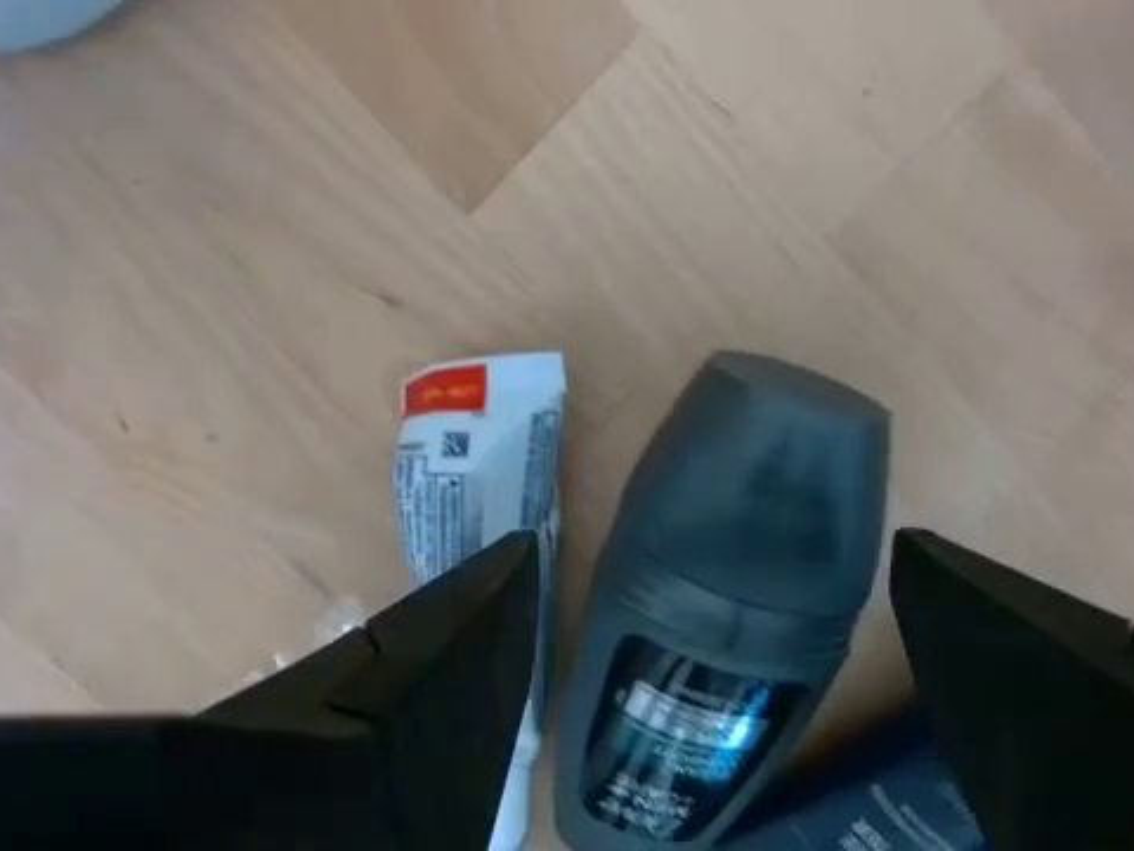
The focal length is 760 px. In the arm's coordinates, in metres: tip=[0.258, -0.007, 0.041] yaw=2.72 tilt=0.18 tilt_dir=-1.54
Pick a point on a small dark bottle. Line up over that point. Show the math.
Small dark bottle: at (735, 601)
Where the gripper would land: (712, 548)
Offset right in the picture ~ 0.004 m
Offset up in the picture ~ -0.008 m
Picture right, in the arm's axes = (cos(yaw), sin(yaw)) = (cos(2.72), sin(2.72)) = (-0.912, 0.409)
Picture up, in the arm's axes = (-sin(yaw), cos(yaw)) = (-0.409, -0.912)
Move = offset right * picture right + offset up * picture up = 0.004 * (-0.912, 0.409) + (-0.008) * (-0.409, -0.912) = (0.000, 0.009) m
New position = tip + move = (0.258, -0.007) + (0.000, 0.009) = (0.258, 0.002) m
Distance to move = sqrt(0.000**2 + 0.009**2) = 0.009 m
Lined up before the move (within 0.02 m)? 0.009 < 0.02, so yes
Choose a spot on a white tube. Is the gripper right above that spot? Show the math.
White tube: at (459, 511)
Where the gripper would land: (712, 548)
Offset right in the picture ~ -0.045 m
Offset up in the picture ~ -0.003 m
Picture right, in the arm's axes = (cos(yaw), sin(yaw)) = (cos(2.72), sin(2.72)) = (-0.912, 0.409)
Picture up, in the arm's axes = (-sin(yaw), cos(yaw)) = (-0.409, -0.912)
Move = offset right * picture right + offset up * picture up = -0.045 * (-0.912, 0.409) + (-0.003) * (-0.409, -0.912) = (0.042, -0.016) m
New position = tip + move = (0.258, -0.007) + (0.042, -0.016) = (0.300, -0.023) m
Distance to move = sqrt(0.042**2 + (-0.016)**2) = 0.045 m
Lined up (within 0.02 m)? 0.045 >= 0.02, so no
